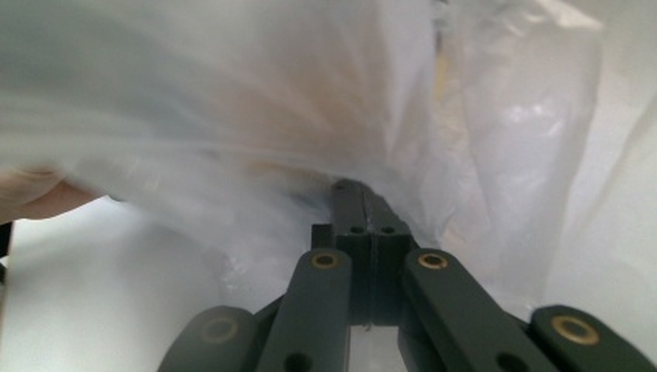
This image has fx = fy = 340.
Find which of point (467, 284) and point (555, 237) lies farther from the camera.
a: point (555, 237)
b: point (467, 284)
-> a: point (555, 237)
Which is the far one, point (61, 225) or point (516, 225)?
a: point (516, 225)
b: point (61, 225)
-> b: point (61, 225)
Based on this photo, what's the distance between point (467, 284) and point (516, 225)?
a: 33.9 centimetres
b: 8.7 centimetres
c: 21.5 centimetres
d: 13.7 centimetres
-> d: 13.7 centimetres
